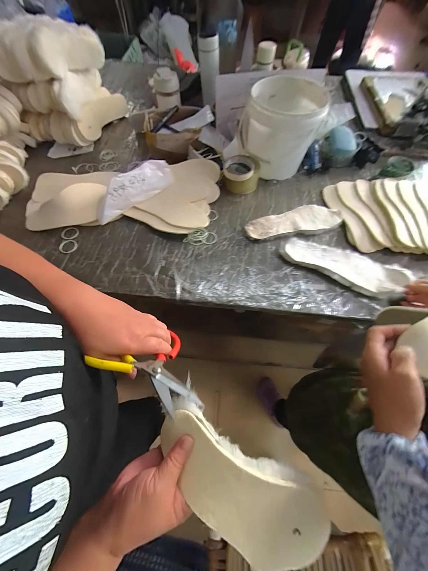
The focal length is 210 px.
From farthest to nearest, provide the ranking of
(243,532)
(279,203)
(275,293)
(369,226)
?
(279,203)
(369,226)
(275,293)
(243,532)

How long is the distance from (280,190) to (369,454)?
67.2 cm

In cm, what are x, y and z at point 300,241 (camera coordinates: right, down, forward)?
(22.9, -11.8, 56.3)

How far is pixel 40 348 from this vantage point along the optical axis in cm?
19.6

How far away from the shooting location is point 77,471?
0.627ft

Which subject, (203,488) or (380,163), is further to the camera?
(380,163)

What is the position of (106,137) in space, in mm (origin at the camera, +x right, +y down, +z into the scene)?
(-397, -547, 782)

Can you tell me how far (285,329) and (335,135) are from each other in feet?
2.599

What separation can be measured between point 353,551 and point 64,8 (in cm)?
233.9

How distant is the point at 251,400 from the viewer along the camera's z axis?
1.056m

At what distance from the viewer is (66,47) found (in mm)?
587

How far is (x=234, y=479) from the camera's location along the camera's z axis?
0.217 meters

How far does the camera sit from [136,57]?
127.0 cm

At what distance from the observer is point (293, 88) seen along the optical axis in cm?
61.6

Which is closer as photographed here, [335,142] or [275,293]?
[275,293]

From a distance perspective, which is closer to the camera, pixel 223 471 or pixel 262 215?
pixel 223 471

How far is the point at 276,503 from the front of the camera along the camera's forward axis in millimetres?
227

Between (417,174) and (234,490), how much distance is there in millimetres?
1006

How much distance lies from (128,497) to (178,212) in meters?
0.583

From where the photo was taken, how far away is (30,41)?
0.509 meters

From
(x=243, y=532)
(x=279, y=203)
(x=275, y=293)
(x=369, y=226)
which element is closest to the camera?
(x=243, y=532)

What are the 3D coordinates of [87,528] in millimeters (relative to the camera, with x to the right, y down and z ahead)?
(-124, 238, 207)

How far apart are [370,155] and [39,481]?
100.1 cm
